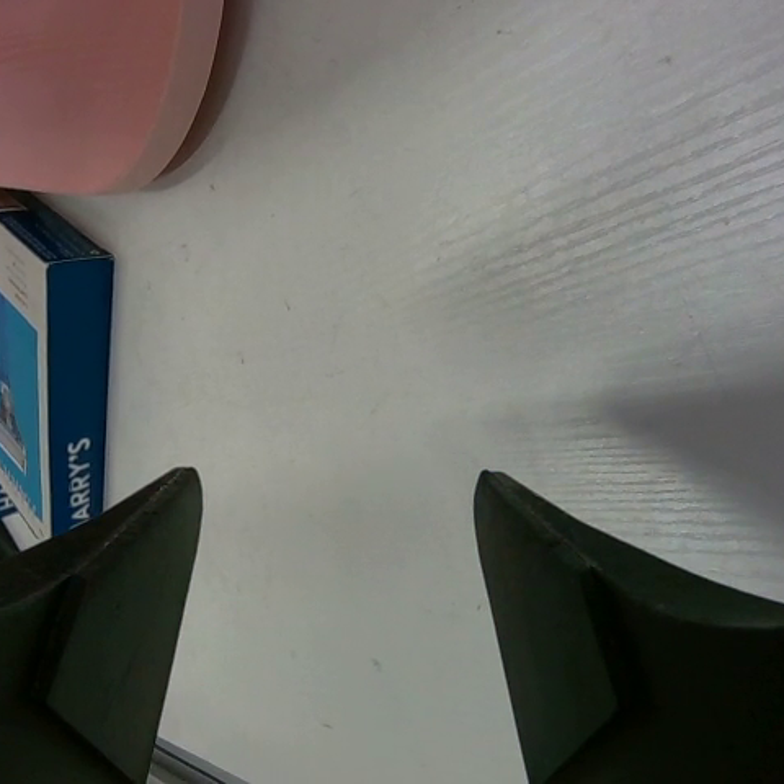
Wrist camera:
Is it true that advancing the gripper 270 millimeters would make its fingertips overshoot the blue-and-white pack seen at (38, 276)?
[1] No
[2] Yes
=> 2
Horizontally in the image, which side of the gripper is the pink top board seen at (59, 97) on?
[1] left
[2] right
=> 1
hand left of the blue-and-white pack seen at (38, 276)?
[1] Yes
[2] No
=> 2
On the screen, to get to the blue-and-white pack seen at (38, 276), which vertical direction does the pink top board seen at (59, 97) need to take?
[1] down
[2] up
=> 1
